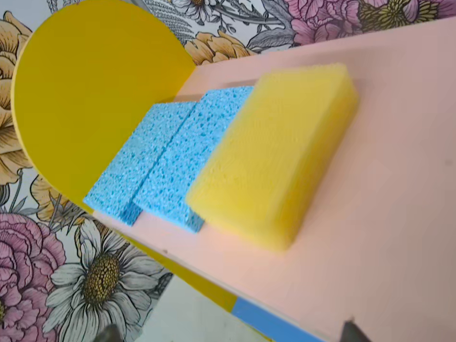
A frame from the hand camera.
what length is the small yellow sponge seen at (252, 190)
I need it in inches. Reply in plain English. Around 4.4 inches, longest side.
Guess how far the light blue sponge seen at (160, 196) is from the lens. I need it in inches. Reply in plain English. Estimated at 9.6 inches.
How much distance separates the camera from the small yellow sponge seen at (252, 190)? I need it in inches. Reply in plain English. Roughly 6.9 inches.
